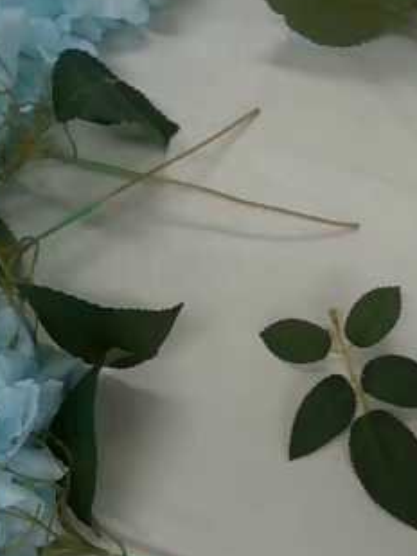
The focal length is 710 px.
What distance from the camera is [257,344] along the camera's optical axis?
0.454m

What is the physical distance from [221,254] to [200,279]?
0.024 metres

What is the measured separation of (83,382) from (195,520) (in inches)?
4.28

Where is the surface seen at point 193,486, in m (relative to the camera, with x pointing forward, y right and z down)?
(0.415, -0.009, 0.124)

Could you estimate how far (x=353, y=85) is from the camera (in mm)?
547

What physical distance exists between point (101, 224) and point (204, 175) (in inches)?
3.17

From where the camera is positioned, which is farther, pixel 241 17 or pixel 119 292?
pixel 241 17

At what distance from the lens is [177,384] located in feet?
1.446

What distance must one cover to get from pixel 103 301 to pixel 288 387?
0.131 metres

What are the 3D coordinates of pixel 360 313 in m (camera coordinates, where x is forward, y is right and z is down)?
(0.445, 0.097, 0.023)

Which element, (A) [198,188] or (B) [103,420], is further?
(A) [198,188]

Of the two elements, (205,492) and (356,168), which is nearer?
(205,492)

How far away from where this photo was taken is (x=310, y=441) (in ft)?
1.395

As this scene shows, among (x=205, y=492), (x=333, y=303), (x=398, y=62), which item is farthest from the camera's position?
(x=398, y=62)

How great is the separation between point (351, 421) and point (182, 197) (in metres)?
0.192

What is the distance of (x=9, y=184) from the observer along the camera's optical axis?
495 mm

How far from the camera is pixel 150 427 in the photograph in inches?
16.89

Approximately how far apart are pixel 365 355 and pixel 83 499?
0.199 m

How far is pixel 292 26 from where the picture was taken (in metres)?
0.540

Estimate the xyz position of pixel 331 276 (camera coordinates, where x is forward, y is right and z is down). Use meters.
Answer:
(0.477, 0.084, -0.001)

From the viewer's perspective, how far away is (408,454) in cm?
41.2

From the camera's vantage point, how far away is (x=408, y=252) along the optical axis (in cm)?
48.8

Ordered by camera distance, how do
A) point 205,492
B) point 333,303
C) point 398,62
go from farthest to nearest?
point 398,62, point 333,303, point 205,492
